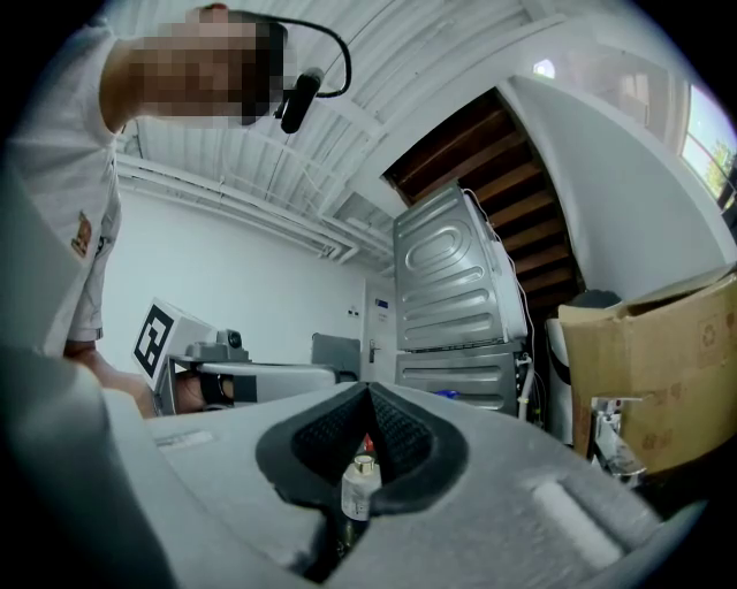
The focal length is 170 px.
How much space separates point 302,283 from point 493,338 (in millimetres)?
2084

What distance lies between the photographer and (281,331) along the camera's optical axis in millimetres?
1781

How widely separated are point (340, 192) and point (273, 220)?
0.87 m

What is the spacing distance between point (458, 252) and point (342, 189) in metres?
1.32

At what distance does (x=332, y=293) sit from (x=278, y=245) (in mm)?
964

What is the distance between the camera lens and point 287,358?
1.72 m

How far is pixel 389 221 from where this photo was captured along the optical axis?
226.7 cm

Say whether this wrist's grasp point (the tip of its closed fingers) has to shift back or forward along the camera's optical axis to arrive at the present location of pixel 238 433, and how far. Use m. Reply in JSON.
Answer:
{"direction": "back", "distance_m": 0.064}

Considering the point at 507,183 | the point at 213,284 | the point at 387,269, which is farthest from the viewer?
the point at 387,269

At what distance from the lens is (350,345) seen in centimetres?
210.6

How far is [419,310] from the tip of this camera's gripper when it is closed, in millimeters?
696

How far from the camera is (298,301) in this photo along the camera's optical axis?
2.02m

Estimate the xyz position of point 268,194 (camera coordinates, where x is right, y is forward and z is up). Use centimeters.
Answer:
(-125.7, 181.1, 120.7)

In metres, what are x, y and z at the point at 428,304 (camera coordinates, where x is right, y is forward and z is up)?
(0.255, 0.736, -0.052)

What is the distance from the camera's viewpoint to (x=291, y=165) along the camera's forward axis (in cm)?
149.4

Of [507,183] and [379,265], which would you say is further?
[379,265]

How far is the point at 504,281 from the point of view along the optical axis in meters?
0.55

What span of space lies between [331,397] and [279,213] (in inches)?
82.75

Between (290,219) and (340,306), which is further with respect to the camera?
(340,306)

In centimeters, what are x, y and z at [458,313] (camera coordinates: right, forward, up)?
(33.8, 62.3, -8.1)

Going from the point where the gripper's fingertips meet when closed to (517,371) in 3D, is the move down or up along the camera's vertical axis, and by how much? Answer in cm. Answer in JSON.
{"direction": "down", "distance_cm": 19.7}

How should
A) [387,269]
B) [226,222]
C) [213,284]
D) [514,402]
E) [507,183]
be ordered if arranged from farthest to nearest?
[387,269] > [226,222] > [213,284] > [507,183] > [514,402]

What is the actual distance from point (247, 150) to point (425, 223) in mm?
1941

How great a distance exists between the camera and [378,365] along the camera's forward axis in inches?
98.64

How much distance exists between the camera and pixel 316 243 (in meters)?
2.33

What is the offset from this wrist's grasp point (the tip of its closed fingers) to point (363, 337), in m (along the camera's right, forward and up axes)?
(-0.098, 2.381, -0.609)
